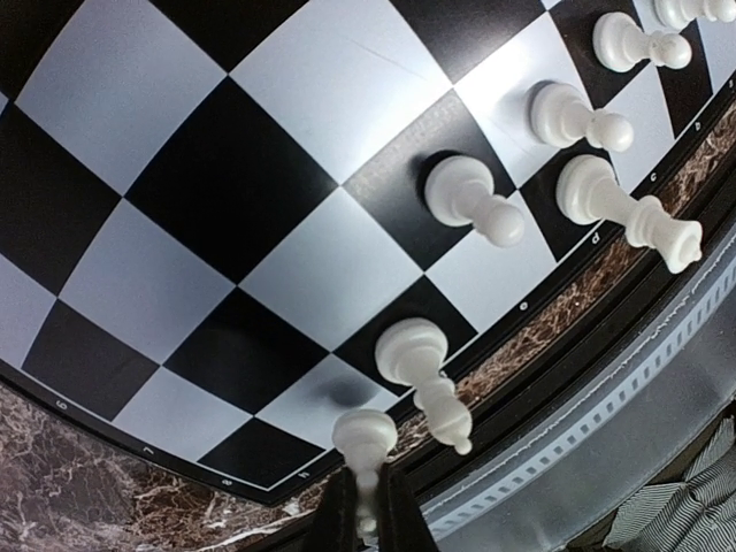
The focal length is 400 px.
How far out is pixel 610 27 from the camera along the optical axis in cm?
6.8

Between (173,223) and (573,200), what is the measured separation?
94 mm

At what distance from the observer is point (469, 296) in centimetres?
10.4

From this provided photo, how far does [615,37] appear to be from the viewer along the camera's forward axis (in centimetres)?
6.8

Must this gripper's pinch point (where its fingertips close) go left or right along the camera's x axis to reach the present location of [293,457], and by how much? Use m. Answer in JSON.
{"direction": "left", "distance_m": 0.024}

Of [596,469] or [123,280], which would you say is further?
[596,469]

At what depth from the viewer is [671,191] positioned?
0.428 ft

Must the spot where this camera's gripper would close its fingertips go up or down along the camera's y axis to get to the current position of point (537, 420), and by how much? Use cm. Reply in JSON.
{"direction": "down", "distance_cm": 2.1}

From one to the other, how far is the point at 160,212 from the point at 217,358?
4.0 centimetres

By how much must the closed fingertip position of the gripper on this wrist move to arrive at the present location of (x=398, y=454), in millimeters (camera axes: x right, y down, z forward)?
(16, 27, 75)

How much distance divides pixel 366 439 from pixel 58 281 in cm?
8.4

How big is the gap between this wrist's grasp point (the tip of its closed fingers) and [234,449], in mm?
47

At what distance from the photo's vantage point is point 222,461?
0.115 meters

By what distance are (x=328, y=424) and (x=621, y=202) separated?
4.05 inches

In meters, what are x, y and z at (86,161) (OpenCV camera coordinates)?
(-0.053, -0.022, 0.062)

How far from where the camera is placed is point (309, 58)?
0.064 m

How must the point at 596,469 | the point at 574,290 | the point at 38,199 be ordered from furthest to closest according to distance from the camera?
1. the point at 596,469
2. the point at 574,290
3. the point at 38,199

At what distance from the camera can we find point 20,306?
2.80 inches

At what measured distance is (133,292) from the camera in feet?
0.257

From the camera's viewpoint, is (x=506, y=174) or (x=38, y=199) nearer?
(x=38, y=199)

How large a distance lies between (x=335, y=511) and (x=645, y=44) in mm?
123

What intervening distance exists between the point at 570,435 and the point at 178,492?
0.729 ft

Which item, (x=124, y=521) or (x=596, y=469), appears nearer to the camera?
(x=124, y=521)

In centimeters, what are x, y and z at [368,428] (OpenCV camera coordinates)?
(0.3, 3.9, 9.6)

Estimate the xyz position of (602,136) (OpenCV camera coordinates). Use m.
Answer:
(0.049, -0.028, 0.066)

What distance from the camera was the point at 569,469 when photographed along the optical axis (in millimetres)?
246

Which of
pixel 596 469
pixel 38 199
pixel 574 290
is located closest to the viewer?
pixel 38 199
